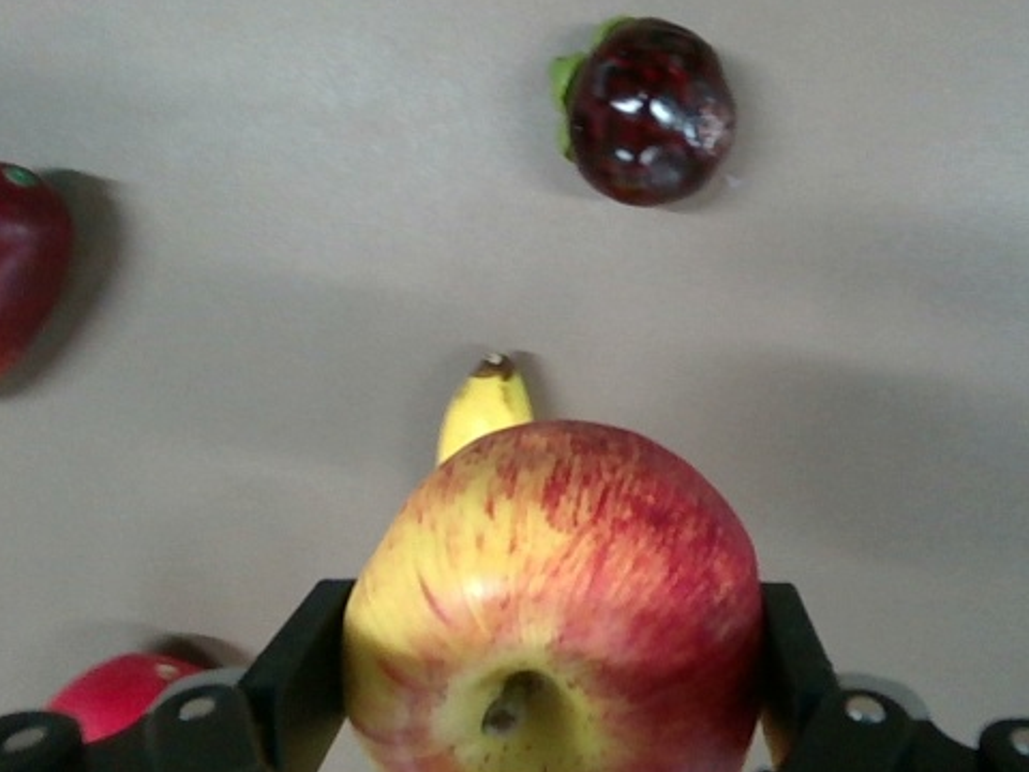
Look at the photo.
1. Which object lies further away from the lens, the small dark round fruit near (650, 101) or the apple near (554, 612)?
the small dark round fruit
